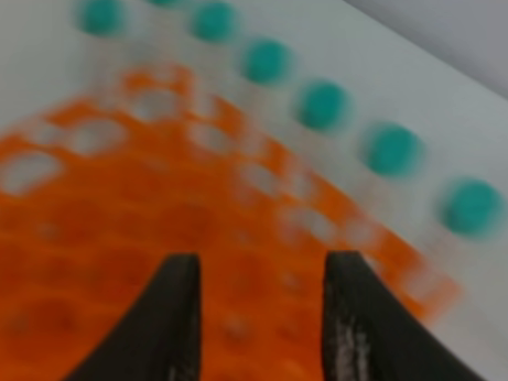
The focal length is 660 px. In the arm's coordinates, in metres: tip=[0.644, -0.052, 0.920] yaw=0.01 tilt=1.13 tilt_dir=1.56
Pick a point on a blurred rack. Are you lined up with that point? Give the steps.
Blurred rack: at (109, 238)
Where the gripper would land, going straight down: below the picture
Offset right in the picture ≈ -0.058 m
Offset up in the picture ≈ 0.117 m
Picture right, in the arm's axes = (cos(yaw), sin(yaw)) = (cos(0.01), sin(0.01)) = (1.000, 0.010)
Picture up, in the arm's axes = (-sin(yaw), cos(yaw)) = (-0.010, 1.000)
Move = offset right * picture right + offset up * picture up = -0.058 * (1.000, 0.010) + 0.117 * (-0.010, 1.000) = (-0.059, 0.116) m
Target = tip + move = (0.644, -0.052) + (-0.059, 0.116) = (0.585, 0.064) m
Distance to move = sqrt((-0.059)^2 + 0.116^2) = 0.130 m
Lined up (within 0.02 m)? 0.130 >= 0.02, so no
